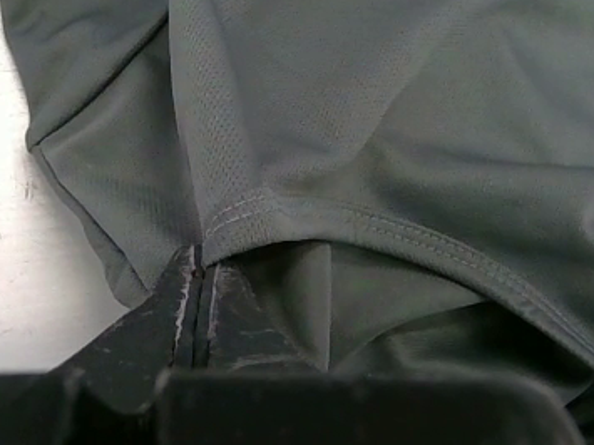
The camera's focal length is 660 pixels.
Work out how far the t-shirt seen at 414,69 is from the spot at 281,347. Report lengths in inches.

5.8

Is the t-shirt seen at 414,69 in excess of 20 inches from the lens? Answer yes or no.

No

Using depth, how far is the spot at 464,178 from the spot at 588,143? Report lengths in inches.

2.2

